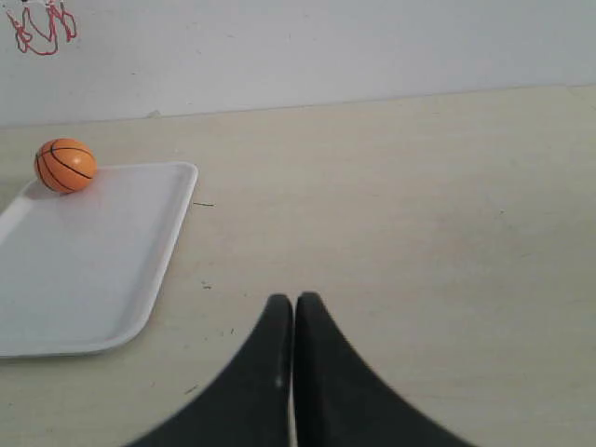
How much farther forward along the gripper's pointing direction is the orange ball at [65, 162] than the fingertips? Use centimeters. 37.3 cm
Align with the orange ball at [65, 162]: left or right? Left
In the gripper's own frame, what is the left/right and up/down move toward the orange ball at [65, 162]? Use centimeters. Left: 24.0 cm, down: 5.4 cm
